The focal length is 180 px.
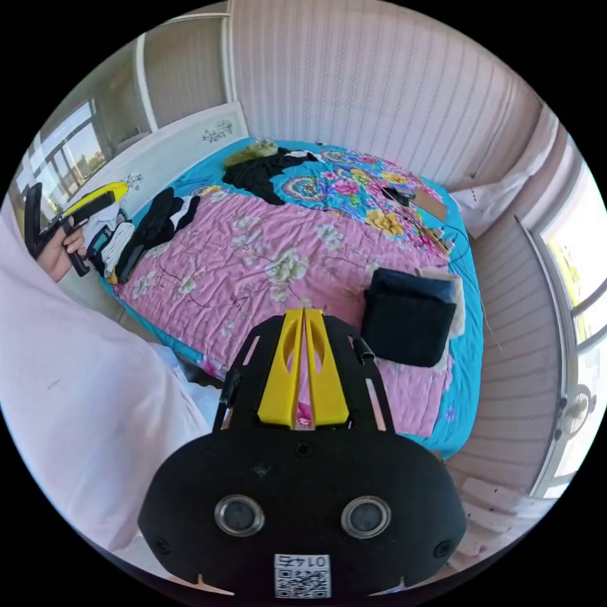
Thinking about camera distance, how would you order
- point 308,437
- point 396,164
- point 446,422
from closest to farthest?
1. point 308,437
2. point 446,422
3. point 396,164

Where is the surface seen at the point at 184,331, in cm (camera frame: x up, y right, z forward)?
(-8.0, -43.2, 55.2)

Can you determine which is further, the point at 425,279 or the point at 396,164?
the point at 396,164

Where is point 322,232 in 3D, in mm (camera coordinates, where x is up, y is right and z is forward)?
(328, 79, 717)

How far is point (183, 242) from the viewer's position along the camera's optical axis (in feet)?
2.291

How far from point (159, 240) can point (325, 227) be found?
830mm

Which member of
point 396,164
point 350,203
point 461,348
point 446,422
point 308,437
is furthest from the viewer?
point 396,164

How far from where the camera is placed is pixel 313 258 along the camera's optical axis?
0.670m

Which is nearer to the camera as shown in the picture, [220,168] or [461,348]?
[461,348]

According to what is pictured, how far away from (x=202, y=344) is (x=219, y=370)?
0.361 ft

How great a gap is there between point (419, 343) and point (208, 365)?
668 mm

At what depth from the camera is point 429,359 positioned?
440 millimetres

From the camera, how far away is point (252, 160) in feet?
3.090

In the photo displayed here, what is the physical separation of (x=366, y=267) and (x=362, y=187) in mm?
640

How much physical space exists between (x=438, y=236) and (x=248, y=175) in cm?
117.4

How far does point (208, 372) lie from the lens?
0.533m

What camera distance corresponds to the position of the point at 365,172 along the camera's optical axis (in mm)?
985

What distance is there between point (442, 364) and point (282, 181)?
122.6 centimetres

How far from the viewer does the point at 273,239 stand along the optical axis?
707 millimetres

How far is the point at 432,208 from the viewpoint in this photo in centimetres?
88.3

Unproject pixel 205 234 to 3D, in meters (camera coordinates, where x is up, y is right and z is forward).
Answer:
(0.349, -0.461, 0.712)

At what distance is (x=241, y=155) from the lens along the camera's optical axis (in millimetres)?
953

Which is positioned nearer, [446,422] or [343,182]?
[446,422]
